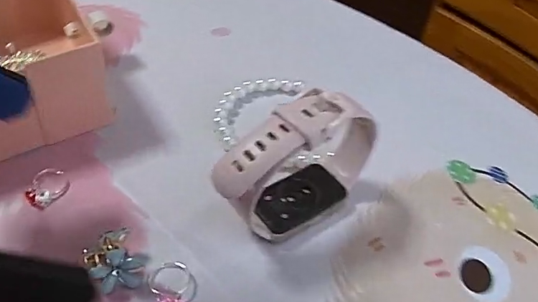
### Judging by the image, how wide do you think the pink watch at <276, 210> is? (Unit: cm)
About 5.9 centimetres across.

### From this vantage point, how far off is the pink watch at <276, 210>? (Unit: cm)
Close to 17.6 centimetres.

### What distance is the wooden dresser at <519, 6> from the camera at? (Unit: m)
0.495 metres, roughly.

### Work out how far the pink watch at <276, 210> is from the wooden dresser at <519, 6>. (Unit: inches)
It comes to 24.5 inches.

